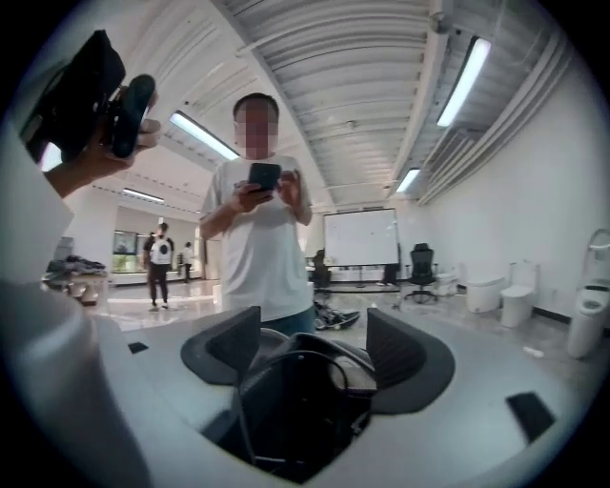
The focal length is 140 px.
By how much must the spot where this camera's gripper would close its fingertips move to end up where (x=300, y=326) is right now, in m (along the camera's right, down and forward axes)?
(-0.022, 0.296, 0.426)

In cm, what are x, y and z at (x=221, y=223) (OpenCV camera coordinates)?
(-33.2, -6.5, 50.6)

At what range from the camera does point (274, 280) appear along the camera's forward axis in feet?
1.65

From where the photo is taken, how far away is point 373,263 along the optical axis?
2.16m

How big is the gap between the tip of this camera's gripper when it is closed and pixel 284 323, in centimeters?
47.7

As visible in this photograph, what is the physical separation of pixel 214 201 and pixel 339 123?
7.120 feet

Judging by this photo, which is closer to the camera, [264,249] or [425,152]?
[264,249]

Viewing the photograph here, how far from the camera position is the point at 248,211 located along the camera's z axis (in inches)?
17.66

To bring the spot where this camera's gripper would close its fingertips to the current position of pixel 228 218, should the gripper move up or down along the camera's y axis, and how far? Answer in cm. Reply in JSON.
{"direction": "up", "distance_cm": 13.3}

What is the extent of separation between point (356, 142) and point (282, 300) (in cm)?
271.1

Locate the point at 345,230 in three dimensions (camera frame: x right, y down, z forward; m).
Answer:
(0.628, -0.169, 2.352)

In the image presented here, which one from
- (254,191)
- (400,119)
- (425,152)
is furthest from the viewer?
(425,152)

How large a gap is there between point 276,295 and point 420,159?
11.867 ft

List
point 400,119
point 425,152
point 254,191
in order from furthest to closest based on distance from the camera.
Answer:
point 425,152
point 400,119
point 254,191

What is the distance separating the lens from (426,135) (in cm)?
168.1

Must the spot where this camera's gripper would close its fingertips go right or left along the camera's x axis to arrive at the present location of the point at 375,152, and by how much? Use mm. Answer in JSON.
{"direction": "right", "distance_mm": 1292}

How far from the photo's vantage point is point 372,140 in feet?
6.82

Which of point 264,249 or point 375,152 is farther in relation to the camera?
point 375,152

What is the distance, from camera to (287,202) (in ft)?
1.77

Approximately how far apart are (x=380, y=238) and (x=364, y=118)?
1.85 metres

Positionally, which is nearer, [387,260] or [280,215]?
[280,215]

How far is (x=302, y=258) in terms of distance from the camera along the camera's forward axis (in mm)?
619

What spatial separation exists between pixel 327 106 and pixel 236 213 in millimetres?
2013

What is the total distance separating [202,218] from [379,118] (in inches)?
98.23

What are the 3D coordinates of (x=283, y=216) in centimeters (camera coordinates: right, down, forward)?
(-9.4, -9.1, 55.0)

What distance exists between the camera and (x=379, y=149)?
2.27 metres

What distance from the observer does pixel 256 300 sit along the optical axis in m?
0.47
